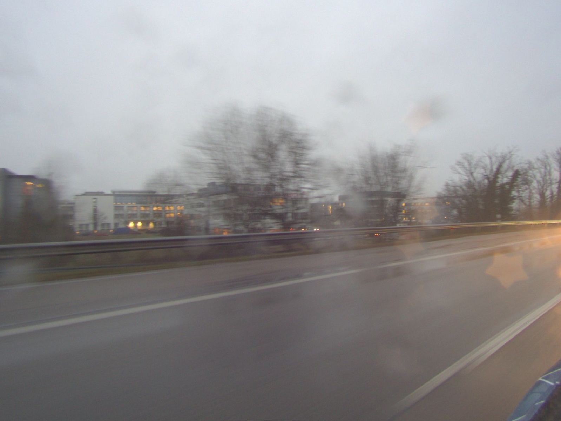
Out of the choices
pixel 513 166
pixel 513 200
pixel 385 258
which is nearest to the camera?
pixel 385 258

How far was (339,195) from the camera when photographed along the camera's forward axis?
2880 cm

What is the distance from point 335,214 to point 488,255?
59.9 ft

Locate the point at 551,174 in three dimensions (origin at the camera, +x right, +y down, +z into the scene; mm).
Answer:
(35008, -4485, 46061)

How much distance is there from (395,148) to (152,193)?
77.4 ft

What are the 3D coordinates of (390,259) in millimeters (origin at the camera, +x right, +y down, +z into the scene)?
(3290, 1412, 10576)

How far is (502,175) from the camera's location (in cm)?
4197

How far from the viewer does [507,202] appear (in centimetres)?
4091

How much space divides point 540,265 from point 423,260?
9.49 ft

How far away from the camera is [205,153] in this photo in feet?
65.4

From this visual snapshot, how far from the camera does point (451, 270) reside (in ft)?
28.9

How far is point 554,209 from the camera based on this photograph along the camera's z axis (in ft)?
152

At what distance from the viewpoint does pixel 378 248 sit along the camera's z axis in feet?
45.3

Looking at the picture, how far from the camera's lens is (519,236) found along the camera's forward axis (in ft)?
67.9

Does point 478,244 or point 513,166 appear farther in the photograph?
point 513,166

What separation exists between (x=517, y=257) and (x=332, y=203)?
16313 millimetres

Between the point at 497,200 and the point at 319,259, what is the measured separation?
109 feet

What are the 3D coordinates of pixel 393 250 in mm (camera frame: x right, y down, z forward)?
(4329, 1468, 13466)

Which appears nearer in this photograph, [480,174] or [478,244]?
[478,244]

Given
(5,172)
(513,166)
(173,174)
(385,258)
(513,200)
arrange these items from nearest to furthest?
(385,258) < (173,174) < (513,166) < (513,200) < (5,172)

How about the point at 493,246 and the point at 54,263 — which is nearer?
the point at 493,246

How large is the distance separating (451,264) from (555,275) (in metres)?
2.19

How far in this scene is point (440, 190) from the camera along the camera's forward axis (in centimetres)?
4668
